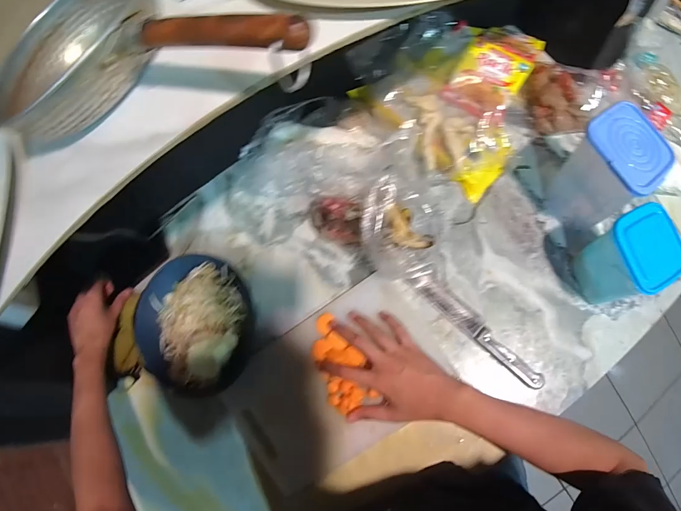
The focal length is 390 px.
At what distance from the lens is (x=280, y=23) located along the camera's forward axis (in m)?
0.167

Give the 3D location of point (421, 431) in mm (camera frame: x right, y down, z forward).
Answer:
(101, 231, 459)

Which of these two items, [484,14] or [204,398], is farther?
[484,14]

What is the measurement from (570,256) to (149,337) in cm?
63.1

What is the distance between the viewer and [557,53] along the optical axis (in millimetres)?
552

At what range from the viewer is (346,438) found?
0.459 metres

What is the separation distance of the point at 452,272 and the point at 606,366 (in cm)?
27.1

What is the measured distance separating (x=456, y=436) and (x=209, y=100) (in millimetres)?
473

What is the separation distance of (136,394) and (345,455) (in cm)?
34.3

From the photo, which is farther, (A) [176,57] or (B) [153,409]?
(B) [153,409]

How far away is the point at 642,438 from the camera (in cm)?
106.3

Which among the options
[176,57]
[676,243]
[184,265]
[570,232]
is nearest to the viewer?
[176,57]

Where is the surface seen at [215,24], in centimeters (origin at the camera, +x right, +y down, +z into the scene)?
(-7.3, -12.5, 17.5)

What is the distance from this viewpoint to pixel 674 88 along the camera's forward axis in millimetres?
474

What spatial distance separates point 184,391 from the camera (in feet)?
1.665

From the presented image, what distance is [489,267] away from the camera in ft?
1.657

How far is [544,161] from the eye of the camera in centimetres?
53.5

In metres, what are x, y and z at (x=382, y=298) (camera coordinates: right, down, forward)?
(0.056, 0.057, 0.505)

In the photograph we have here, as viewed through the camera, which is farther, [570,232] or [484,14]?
[484,14]

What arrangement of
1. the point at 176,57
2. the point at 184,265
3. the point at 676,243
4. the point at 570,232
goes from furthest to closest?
the point at 184,265 → the point at 570,232 → the point at 676,243 → the point at 176,57

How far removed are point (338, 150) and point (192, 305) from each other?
0.294 meters

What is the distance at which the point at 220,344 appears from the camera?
0.477 metres

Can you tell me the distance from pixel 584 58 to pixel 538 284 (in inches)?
17.18
